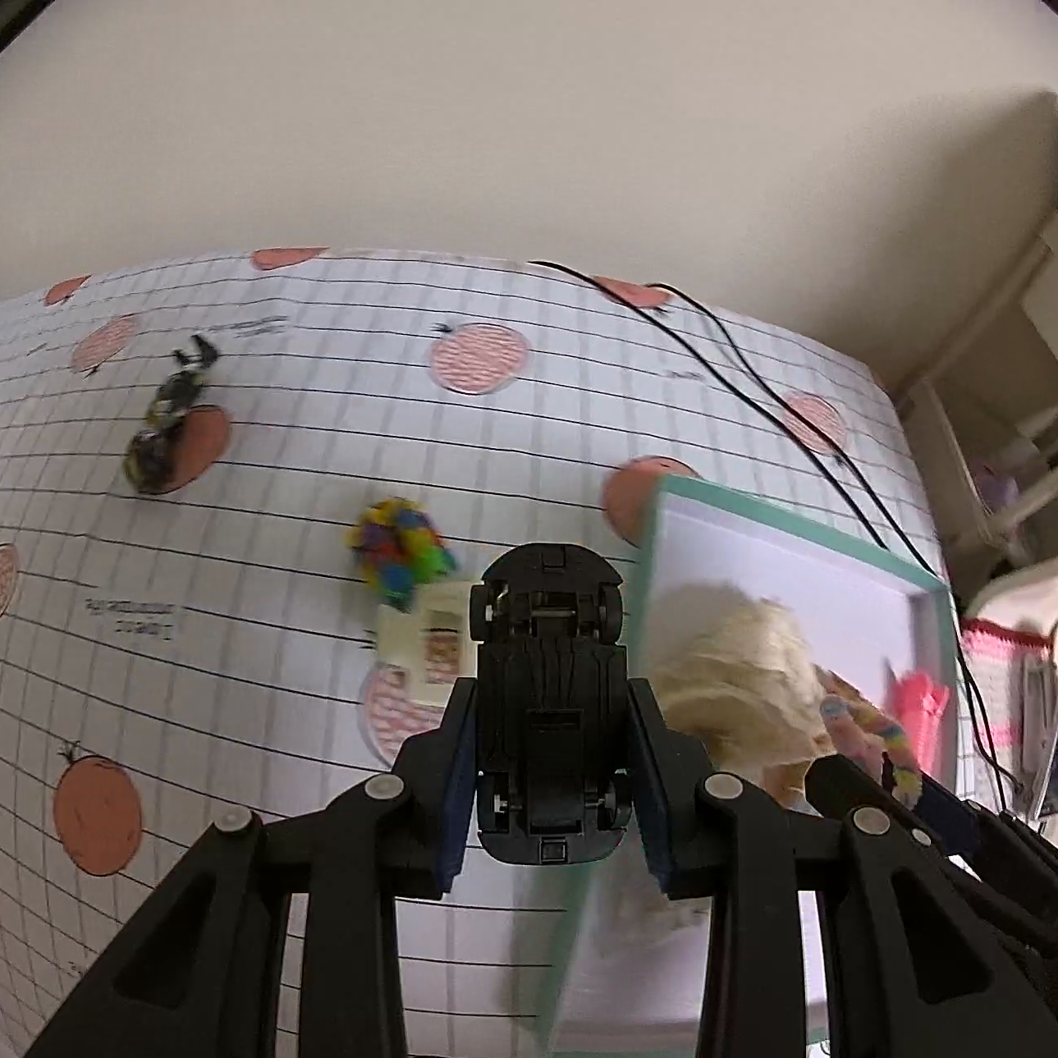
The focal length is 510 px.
What would you say the width of the multicoloured block toy is? Report lengths in inches.
~1.6 inches

How far away does the gridded tablecloth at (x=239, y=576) sit from the point where this was shot? Report lengths in inches.
~8.9 inches

distance from the black toy car at (x=545, y=696) to the multicoloured block toy at (x=401, y=553)? Report lengths in inches.
~5.3 inches

How much distance separates the camera from the black toy car? Report lengths in inches.
~4.2 inches

